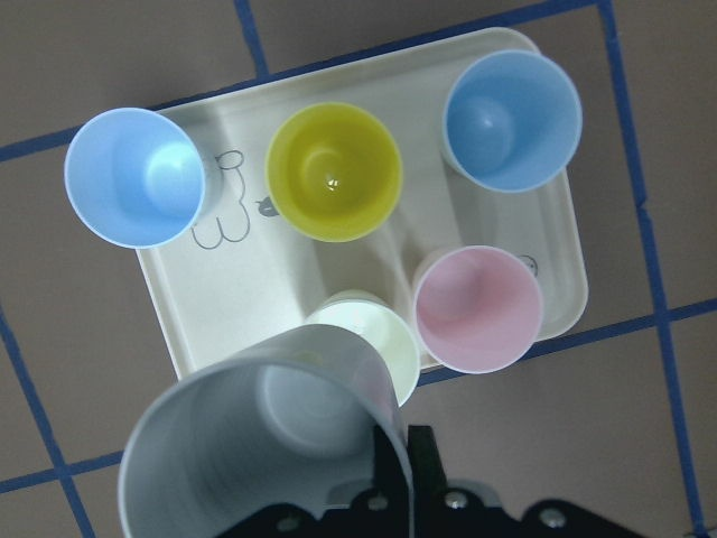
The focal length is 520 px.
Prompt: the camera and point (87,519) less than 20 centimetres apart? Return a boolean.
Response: False

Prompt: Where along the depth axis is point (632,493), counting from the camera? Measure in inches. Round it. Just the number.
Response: 17

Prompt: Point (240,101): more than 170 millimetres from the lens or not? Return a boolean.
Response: True

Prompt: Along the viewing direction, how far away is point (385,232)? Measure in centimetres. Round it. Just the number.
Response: 37

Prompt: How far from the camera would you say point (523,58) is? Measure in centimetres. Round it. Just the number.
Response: 28

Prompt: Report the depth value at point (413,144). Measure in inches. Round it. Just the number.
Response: 14

